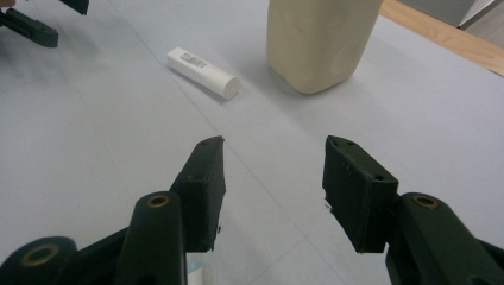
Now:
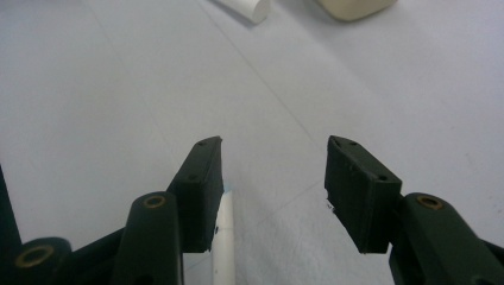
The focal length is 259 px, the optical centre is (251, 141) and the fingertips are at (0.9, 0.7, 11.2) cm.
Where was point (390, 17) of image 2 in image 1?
[347, 89]
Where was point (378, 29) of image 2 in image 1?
[337, 99]
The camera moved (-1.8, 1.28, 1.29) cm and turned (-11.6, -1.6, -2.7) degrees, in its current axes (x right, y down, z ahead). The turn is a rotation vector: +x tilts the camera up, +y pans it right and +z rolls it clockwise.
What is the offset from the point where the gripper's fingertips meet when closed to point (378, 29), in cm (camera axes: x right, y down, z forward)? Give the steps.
In image 1: (337, 99)
Lens distortion: small
With the camera's turn undone = (337, 99) rotated by (11.6, 1.6, 2.7) degrees = (353, 47)
Shift in x = 353 - 378 = -25 px
Pixels from centre = 353 - 251 = 102 px
Depth = (focal length × move right - pixels from centre × move ahead) / shift = (259 × (-1.8) - 102 × 1.29) / (-25) = (-466.2 - 131.58) / (-25) = -597.78 / (-25) = 23.9 cm
Right of the camera ≈ 11.8 cm
Down from the camera ≈ -10.5 cm
Offset = (right, down, depth) - fingertips = (11.8, -10.5, 23.9) - (0.9, 0.7, 11.2) = (10.9, -11.2, 12.7) cm
Between the fingers? no
